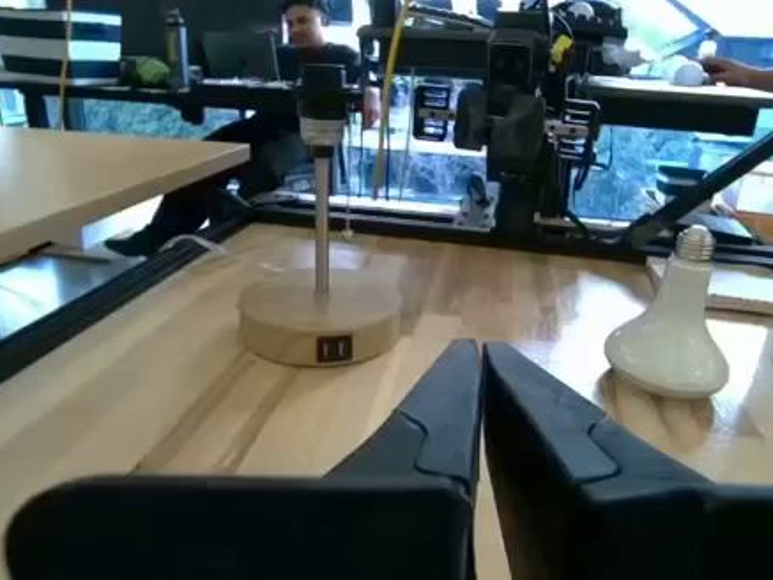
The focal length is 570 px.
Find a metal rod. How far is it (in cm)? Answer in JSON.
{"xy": [321, 161], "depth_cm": 46.0}
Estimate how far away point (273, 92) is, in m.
2.220
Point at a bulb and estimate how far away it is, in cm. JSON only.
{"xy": [662, 351], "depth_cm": 43.0}
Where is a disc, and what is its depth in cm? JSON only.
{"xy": [305, 329], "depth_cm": 44.1}
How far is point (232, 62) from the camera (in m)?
2.433
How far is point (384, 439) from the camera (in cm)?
6.7
